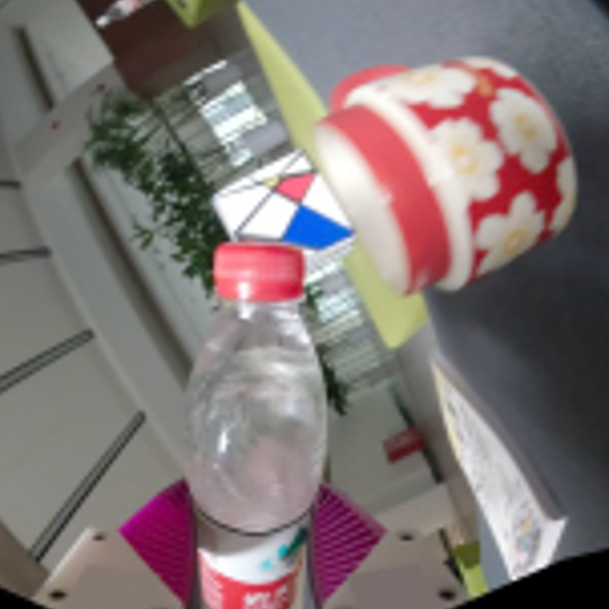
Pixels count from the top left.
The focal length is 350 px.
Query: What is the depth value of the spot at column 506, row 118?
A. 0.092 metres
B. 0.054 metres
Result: A
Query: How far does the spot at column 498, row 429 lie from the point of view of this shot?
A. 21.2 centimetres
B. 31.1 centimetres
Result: B
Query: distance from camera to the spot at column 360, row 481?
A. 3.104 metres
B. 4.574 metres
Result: B
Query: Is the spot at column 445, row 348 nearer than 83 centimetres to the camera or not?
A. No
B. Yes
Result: B
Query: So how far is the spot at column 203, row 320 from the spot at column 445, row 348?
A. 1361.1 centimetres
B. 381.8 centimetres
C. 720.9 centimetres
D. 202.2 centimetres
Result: C
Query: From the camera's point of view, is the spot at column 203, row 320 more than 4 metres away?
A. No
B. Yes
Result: B
